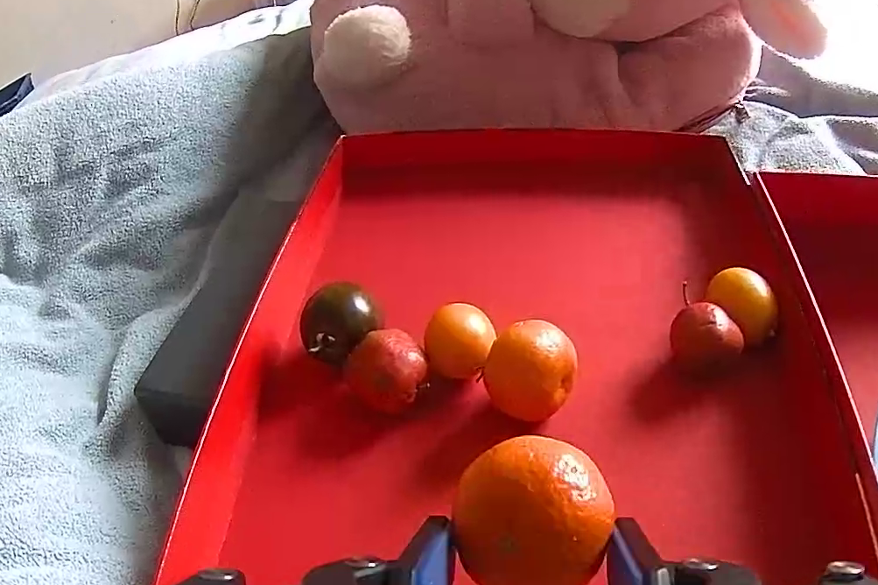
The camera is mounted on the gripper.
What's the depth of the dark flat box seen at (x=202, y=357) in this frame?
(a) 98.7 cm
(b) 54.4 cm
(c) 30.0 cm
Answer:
c
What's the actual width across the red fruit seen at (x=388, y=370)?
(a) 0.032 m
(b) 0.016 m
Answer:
a
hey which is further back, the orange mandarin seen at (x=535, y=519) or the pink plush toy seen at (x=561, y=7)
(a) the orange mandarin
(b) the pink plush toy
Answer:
b
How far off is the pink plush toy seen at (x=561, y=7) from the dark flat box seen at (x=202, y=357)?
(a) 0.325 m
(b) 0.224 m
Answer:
a
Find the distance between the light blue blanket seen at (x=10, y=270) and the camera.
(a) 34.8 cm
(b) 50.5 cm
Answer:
a
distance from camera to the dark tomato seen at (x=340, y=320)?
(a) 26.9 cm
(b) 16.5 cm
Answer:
a
